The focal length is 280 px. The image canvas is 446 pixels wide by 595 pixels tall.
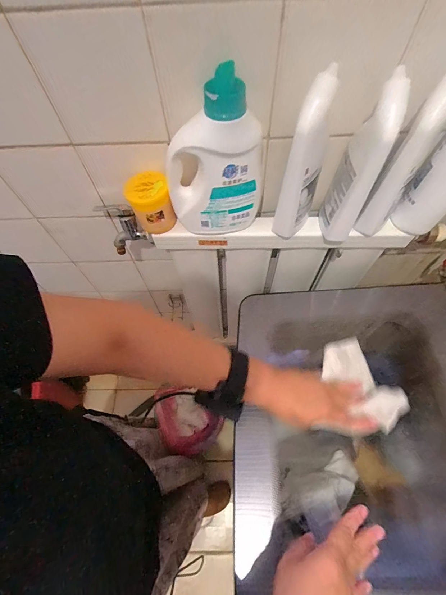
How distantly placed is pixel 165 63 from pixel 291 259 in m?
0.417

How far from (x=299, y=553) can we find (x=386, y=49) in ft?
1.948

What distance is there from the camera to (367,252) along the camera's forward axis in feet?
1.974

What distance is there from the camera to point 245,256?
0.650m

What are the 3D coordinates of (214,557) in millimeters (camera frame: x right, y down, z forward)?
(-32, 1023, 1116)

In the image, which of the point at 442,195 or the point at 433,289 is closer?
the point at 442,195

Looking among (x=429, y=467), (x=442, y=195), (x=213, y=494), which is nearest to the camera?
(x=442, y=195)

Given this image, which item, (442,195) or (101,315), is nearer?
(101,315)

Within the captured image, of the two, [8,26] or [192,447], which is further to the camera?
[192,447]

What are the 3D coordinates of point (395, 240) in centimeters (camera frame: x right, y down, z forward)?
(32.5, -10.7, 53.4)

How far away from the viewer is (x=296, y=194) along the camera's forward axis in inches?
17.12

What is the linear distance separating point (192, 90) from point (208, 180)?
126 mm

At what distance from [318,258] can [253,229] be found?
18.1 centimetres

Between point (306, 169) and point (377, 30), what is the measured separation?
0.162 metres

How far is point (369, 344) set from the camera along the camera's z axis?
0.784m

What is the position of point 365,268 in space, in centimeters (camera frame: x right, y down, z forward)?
(32.8, -6.7, 65.1)

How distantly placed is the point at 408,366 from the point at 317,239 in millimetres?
483

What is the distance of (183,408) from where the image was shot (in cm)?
112.9

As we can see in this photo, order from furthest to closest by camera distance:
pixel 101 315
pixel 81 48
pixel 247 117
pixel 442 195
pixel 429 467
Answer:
pixel 429 467, pixel 442 195, pixel 81 48, pixel 247 117, pixel 101 315

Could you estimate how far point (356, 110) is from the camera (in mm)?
407

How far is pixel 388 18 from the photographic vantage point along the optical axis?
0.325 meters

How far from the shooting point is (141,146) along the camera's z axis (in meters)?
0.468

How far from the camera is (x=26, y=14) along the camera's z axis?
0.327 m
